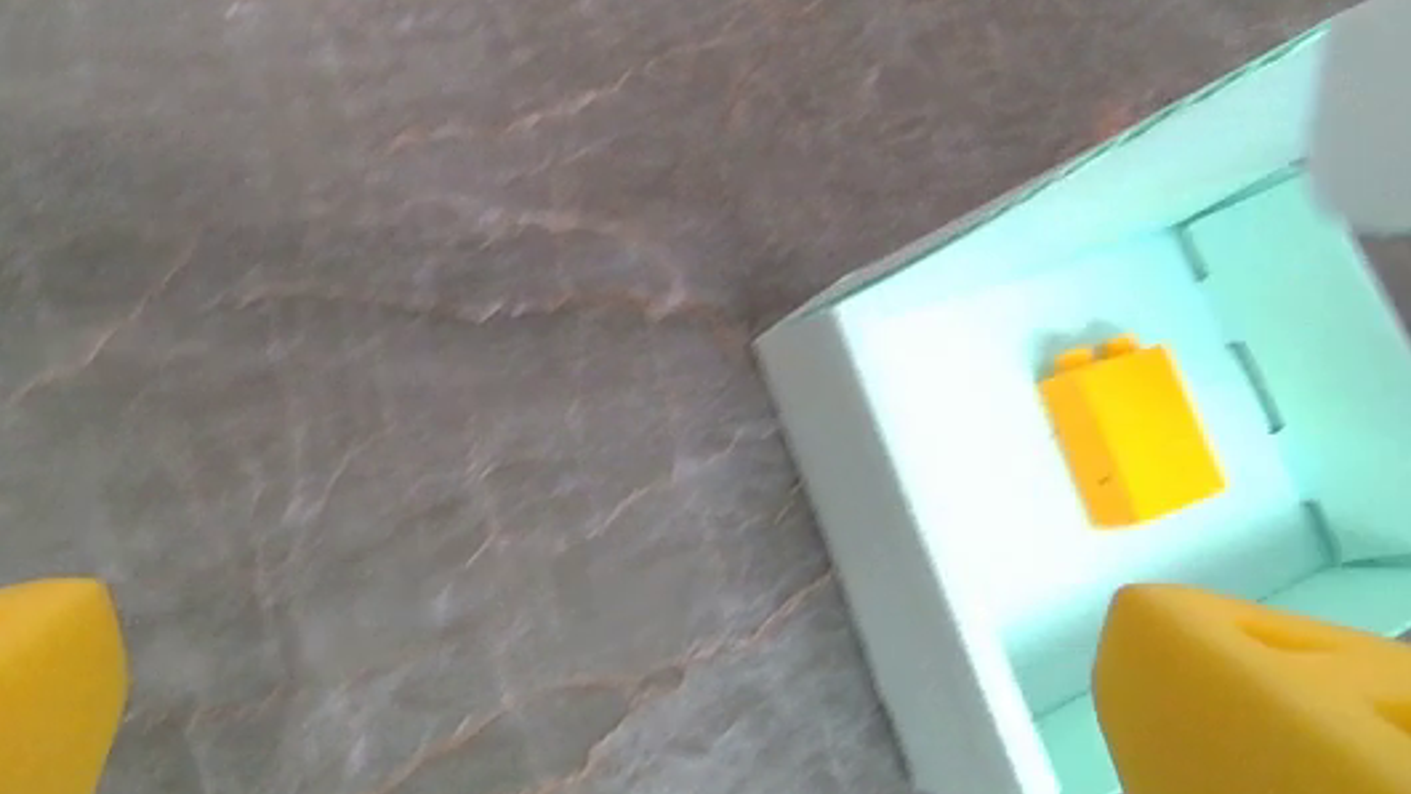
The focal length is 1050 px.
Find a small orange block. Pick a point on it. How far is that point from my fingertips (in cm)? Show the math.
Where the fingertips would meet: pixel (607, 632), depth ≈ 9.4 cm
Small orange block: pixel (1135, 448), depth ≈ 25.0 cm
Forward = object depth − fingertip depth = 25.0 − 9.4 = 15.6 cm
Right of the fingertips ≈ 12.9 cm
Down from the fingertips ≈ 1.4 cm
Total distance = √(forward² + right² + down²) = √(15.6² + 12.9² + 1.4²) = 20.3 cm
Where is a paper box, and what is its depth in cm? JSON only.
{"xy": [1196, 235], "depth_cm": 29.5}
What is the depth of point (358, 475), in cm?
20.7
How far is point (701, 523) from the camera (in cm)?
22.6
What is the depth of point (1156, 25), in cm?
33.2
